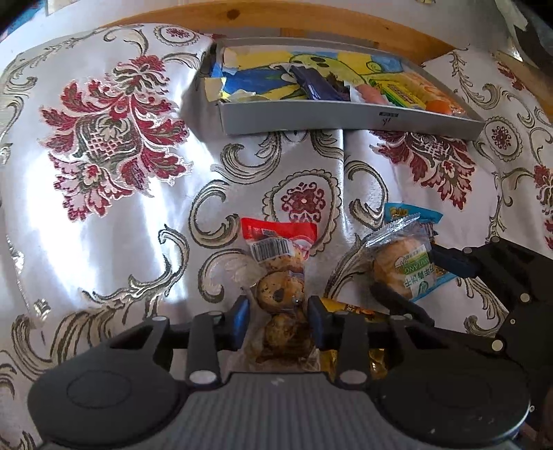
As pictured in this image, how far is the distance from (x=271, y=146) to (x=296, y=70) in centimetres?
13.4

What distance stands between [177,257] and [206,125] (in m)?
0.139

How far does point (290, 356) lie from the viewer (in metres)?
0.135

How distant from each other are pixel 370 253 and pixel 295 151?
0.405 feet

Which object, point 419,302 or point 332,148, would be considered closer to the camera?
point 419,302

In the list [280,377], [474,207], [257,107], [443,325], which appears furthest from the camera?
[474,207]

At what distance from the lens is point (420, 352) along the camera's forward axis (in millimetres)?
66

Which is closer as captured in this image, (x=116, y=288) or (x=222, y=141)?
(x=116, y=288)

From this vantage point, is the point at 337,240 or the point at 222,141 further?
the point at 222,141

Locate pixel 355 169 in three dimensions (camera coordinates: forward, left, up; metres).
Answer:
(0.219, -0.069, 0.063)

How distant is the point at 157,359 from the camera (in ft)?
0.227

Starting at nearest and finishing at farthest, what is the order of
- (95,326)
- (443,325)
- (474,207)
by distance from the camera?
(95,326) → (443,325) → (474,207)

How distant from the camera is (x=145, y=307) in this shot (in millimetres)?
144

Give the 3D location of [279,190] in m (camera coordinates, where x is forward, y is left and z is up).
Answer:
(0.218, 0.000, 0.043)

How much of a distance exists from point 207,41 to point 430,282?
15.31 inches

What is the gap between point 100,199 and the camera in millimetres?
161

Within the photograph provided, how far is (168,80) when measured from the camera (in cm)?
20.8

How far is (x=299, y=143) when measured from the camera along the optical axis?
0.797ft

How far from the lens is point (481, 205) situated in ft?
0.748

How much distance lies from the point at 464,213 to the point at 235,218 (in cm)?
23.7

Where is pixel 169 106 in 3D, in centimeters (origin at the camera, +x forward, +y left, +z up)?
(20.3, 10.4, 12.6)

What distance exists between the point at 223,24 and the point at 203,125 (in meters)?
0.246

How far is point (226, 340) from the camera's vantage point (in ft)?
0.310
